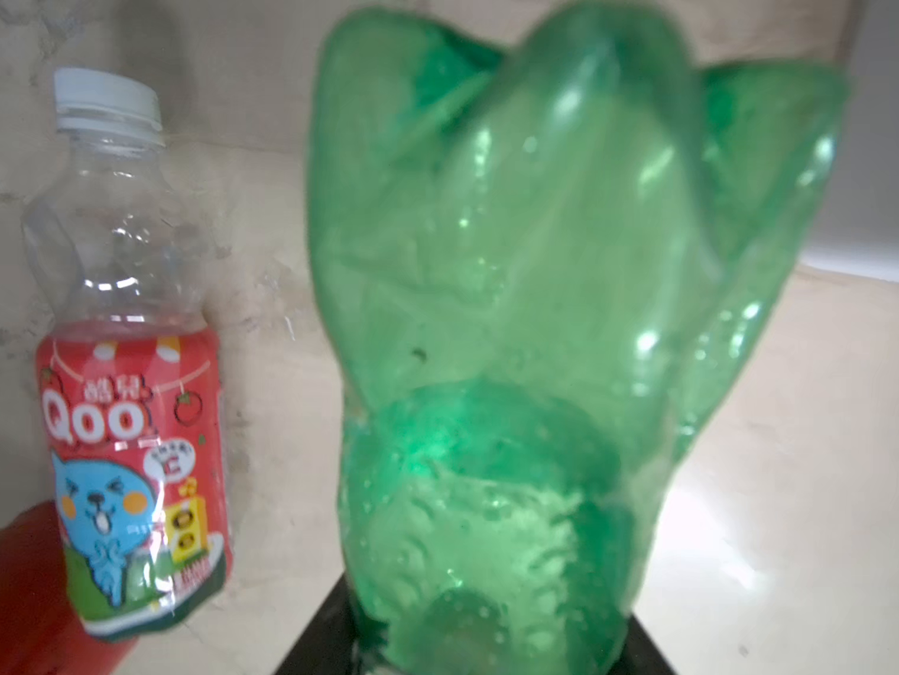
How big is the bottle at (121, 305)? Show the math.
Real size ≈ 20.1 cm
Edge pixels: (100, 72), (152, 630)
Size in the image = sqrt((152 - 100)^2 + (630 - 72)^2) = 560 px
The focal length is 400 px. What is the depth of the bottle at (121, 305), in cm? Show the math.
Distance = focal length * real size / size in the image = 400 * 20.1 / 560 = 14.4 cm
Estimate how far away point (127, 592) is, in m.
0.157
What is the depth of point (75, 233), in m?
0.141
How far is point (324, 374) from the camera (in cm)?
20.5
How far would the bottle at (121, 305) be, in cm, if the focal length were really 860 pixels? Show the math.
Distance = focal length * real size / size in the image = 860 * 20.1 / 560 = 30.9 cm
